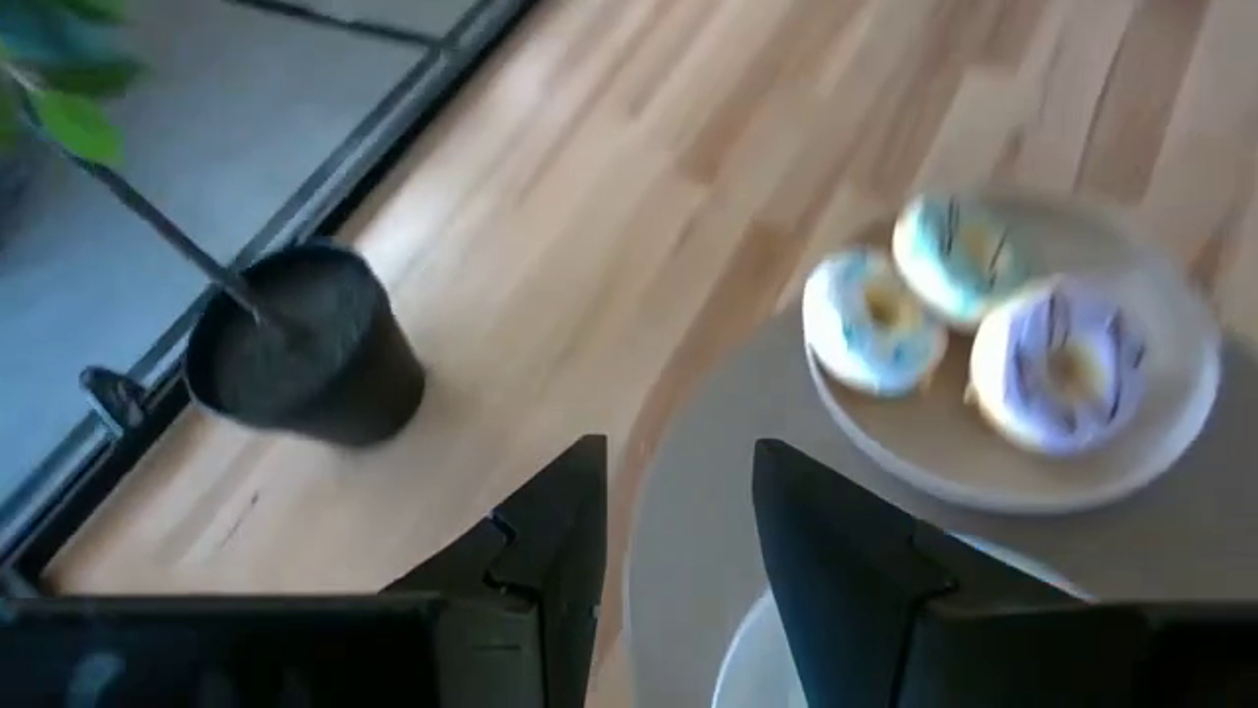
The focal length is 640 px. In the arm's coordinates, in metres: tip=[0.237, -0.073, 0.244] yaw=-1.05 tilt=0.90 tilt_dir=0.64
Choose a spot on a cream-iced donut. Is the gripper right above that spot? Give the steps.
Cream-iced donut: pixel (875, 337)
Where the gripper would land: (731, 645)
Offset right in the image ≈ 0.088 m
Offset up in the image ≈ 0.144 m
Image right, in the arm's axes = (cos(yaw), sin(yaw)) = (cos(-1.05), sin(-1.05)) = (0.498, -0.867)
Image up, in the arm's axes = (-sin(yaw), cos(yaw)) = (0.867, 0.498)
Move = offset right × image right + offset up × image up = 0.088 × (0.498, -0.867) + 0.144 × (0.867, 0.498) = (0.169, -0.005) m
New position = tip + move = (0.237, -0.073) + (0.169, -0.005) = (0.406, -0.078) m
Distance to move = √(0.169² + (-0.005)²) = 0.169 m
Lined up (within 0.02 m)? 0.169 ≥ 0.02, so no
